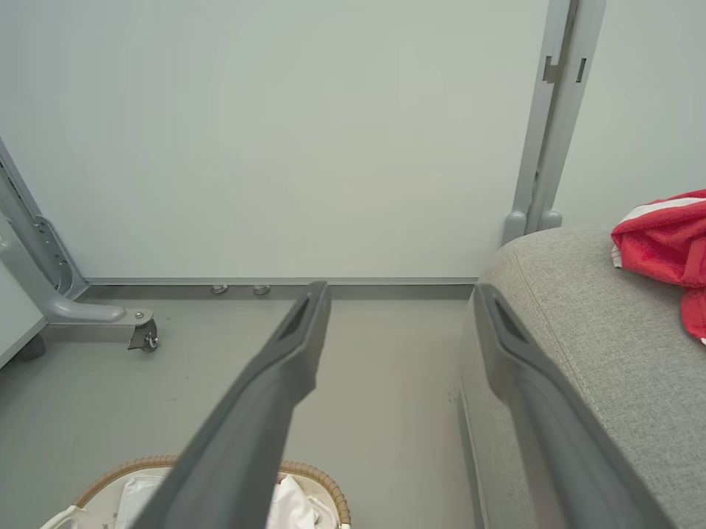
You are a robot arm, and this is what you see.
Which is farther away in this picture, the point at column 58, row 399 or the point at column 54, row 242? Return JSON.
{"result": "point at column 54, row 242"}
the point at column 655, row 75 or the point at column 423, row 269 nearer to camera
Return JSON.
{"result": "point at column 655, row 75"}
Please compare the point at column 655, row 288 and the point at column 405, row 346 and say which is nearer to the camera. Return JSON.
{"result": "point at column 655, row 288"}
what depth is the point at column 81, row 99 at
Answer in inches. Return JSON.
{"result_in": 24.1}
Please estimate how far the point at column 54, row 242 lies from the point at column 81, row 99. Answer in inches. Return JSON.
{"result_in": 12.3}
